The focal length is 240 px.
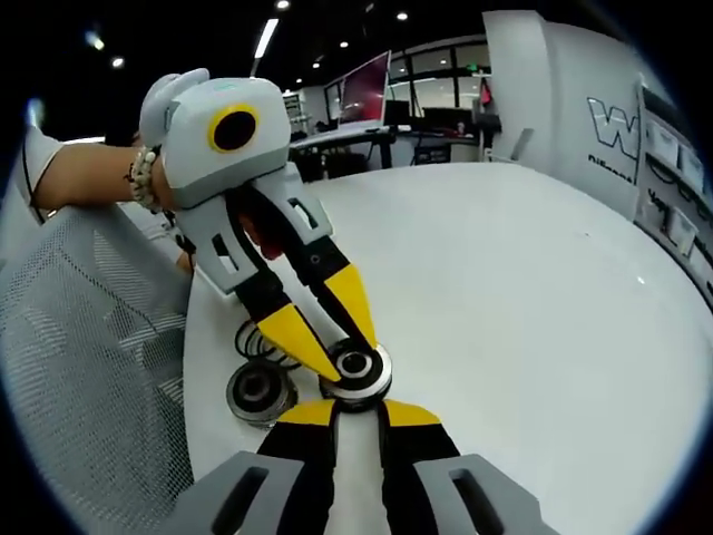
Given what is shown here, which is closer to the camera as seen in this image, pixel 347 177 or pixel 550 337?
pixel 550 337

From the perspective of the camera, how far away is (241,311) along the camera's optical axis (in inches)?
7.54

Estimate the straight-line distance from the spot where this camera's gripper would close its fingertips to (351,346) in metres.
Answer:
0.028

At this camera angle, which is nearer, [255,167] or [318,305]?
[255,167]

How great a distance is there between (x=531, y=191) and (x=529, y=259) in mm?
351

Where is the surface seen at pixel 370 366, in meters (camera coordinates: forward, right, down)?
(0.125, 0.006, 0.046)

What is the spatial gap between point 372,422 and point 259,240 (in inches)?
5.67

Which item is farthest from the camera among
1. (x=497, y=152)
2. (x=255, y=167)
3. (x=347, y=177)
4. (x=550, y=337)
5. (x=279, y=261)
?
(x=497, y=152)

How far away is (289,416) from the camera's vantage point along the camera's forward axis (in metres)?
0.083

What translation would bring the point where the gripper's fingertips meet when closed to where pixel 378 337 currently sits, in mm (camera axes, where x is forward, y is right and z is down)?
(37, 9, -24)

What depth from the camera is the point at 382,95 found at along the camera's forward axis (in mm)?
447

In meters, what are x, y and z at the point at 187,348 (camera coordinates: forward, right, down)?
(0.160, -0.150, 0.057)

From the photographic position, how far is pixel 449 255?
0.760 feet

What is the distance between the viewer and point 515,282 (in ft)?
0.633

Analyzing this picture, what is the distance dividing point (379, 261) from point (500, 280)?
0.122 m

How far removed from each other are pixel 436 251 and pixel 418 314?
0.093 meters

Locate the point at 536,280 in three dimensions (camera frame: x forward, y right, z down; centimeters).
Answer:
(19.2, 18.1, -0.3)

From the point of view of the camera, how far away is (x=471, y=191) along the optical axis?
0.393 m

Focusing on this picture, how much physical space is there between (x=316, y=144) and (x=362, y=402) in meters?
0.555

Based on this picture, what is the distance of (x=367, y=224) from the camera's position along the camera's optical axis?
0.972ft

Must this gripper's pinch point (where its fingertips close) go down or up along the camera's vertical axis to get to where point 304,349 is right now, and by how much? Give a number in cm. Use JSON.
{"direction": "up", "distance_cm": 2.9}

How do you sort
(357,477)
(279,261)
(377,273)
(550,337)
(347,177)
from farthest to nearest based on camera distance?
(347,177)
(279,261)
(377,273)
(550,337)
(357,477)

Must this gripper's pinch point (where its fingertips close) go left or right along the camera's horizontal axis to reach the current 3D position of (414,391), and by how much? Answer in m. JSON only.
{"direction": "right", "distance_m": 0.029}

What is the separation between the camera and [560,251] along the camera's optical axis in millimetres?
228

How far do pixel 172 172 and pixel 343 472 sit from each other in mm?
173

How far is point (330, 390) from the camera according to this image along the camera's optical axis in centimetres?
11.7

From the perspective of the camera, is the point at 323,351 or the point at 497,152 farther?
the point at 497,152
